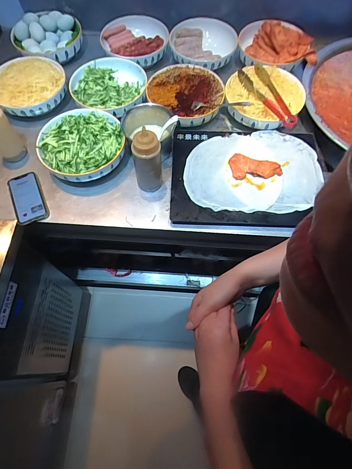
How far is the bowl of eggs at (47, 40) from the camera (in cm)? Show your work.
Edge pixels: (10, 37), (82, 37)
Real size across the line of sight: about 24.5 cm
Size in pixels = 82 - 10 = 72 px
Focal length: about 280 px
Depth = focal length * real size / size in pixels = 280 * 24.5 / 72 = 95.3 cm
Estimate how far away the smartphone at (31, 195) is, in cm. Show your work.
Edge pixels: (22, 174), (37, 221)
Real size across the line of sight: about 12.9 cm
Size in pixels = sqrt((37 - 22)^2 + (221 - 174)^2) = 49 px
Depth = focal length * real size / size in pixels = 280 * 12.9 / 49 = 73.7 cm
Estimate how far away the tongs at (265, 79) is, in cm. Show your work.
Edge pixels: (240, 68), (293, 128)
Real size across the line of sight: about 23.1 cm
Size in pixels = sqrt((293 - 240)^2 + (128 - 68)^2) = 80 px
Depth = focal length * real size / size in pixels = 280 * 23.1 / 80 = 80.8 cm
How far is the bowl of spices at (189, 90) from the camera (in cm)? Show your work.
Edge pixels: (146, 96), (224, 96)
Real size across the line of sight: about 24.1 cm
Size in pixels = 224 - 146 = 78 px
Depth = focal length * real size / size in pixels = 280 * 24.1 / 78 = 86.5 cm
